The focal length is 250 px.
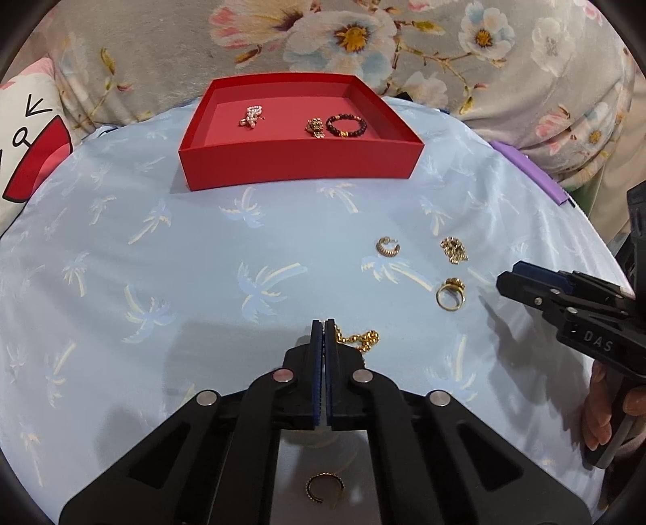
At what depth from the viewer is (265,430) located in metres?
0.052

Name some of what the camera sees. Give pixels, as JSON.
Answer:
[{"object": "gold ball chain", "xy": [359, 338]}]

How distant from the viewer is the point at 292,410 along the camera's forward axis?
0.065 metres

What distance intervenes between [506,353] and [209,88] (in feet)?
1.502

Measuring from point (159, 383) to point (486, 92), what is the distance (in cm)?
76.6

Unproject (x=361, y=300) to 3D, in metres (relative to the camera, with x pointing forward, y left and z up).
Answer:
(0.154, -0.024, -0.024)

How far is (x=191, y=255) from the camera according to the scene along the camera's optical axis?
16.1 centimetres

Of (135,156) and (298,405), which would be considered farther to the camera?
(135,156)

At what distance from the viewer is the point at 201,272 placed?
0.500ft

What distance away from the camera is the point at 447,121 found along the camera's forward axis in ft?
1.284

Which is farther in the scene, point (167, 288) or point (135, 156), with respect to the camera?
point (135, 156)

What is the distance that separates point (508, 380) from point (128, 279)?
27.7cm

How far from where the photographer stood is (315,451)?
92mm

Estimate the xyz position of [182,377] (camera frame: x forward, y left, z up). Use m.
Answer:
(0.106, 0.075, -0.062)

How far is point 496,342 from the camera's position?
0.456 feet

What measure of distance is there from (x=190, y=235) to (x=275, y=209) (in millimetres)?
74

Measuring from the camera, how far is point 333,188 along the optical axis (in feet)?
0.761

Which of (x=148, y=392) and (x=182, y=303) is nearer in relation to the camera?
(x=148, y=392)
